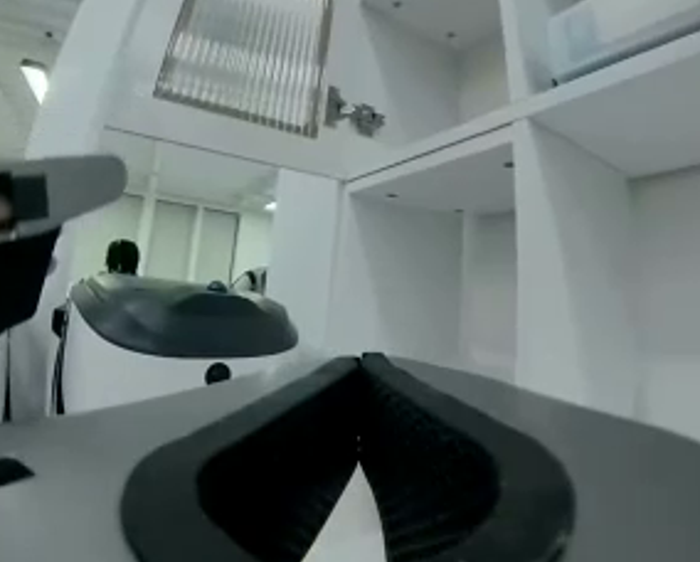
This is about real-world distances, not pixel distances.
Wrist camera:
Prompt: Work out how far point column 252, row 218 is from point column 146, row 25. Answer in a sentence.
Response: Point column 252, row 218 and point column 146, row 25 sit about 554.2 cm from each other.

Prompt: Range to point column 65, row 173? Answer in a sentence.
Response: Point column 65, row 173 has a depth from the camera of 13.5 cm.

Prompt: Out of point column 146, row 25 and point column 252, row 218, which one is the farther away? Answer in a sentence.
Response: Of point column 146, row 25 and point column 252, row 218, the one farther from the camera is point column 252, row 218.

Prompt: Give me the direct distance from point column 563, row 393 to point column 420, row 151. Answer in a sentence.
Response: The actual distance between point column 563, row 393 and point column 420, row 151 is close to 24.8 cm.

